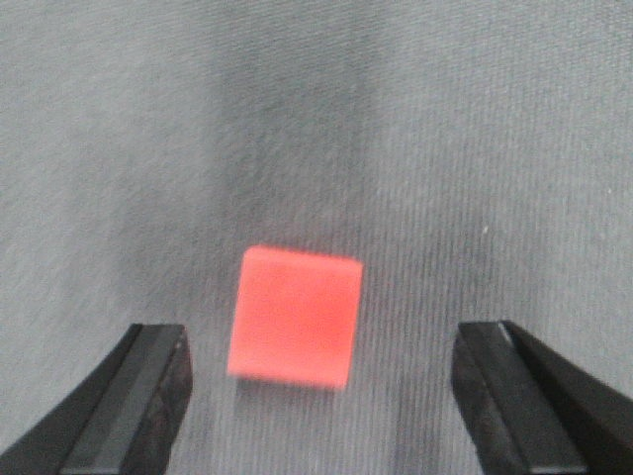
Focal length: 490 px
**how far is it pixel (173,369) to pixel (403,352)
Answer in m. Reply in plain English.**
About 0.100 metres.

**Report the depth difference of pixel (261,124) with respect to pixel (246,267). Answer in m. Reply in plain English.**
Roughly 0.032 metres farther from the camera.

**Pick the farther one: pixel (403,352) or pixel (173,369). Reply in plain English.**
Farther: pixel (403,352)

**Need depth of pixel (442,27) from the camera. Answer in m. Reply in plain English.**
Roughly 0.182 metres from the viewpoint.

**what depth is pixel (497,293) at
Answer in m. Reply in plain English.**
It's roughly 0.181 metres from the lens.

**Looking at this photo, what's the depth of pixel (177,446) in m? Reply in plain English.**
It's about 0.169 metres away.

